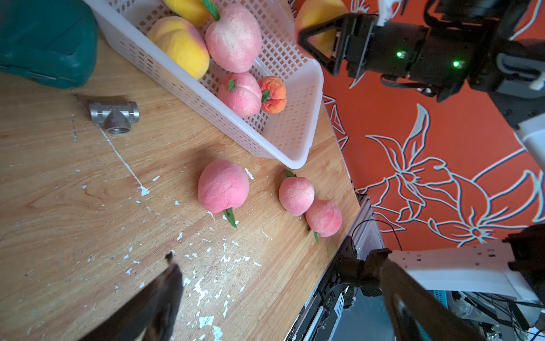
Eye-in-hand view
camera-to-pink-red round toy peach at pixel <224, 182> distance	26.3 cm
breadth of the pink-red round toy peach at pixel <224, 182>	7.3 cm
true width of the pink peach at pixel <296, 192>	7.1 cm
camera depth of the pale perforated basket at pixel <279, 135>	39.4 cm
